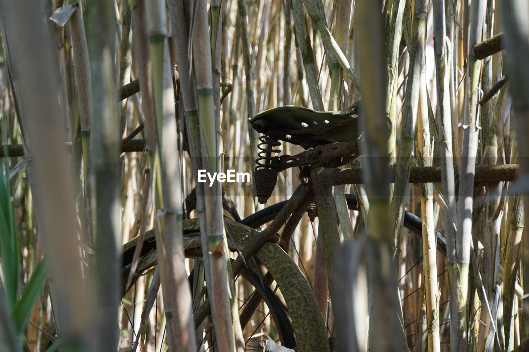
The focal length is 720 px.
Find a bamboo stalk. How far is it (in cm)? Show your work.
Pixel: (511, 268)
Edge pixels: (506, 350), (517, 195)
Apparent size = √((517 − 506)² + (350 − 195)²) = 155 px
Physical size ≈ 32.2 cm
Distance = focal length × physical size / apparent size = 720 × 32.2 / 155 = 149.6 cm
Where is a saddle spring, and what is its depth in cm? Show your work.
Pixel: (266, 167)
Edge pixels: (263, 203), (270, 133)
Apparent size = √((270 − 263)² + (203 − 133)²) = 70 px
Physical size ≈ 15.2 cm
Distance = focal length × physical size / apparent size = 720 × 15.2 / 70 = 156.3 cm
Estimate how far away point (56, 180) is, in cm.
79.9
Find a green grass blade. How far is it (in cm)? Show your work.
Pixel: (29, 295)
Edge pixels: (16, 330), (45, 259)
Apparent size = √((45 − 16)² + (330 − 259)²) = 77 px
Physical size ≈ 10.2 cm
Distance = focal length × physical size / apparent size = 720 × 10.2 / 77 = 95.4 cm
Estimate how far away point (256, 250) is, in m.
1.612
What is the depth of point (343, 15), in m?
1.616
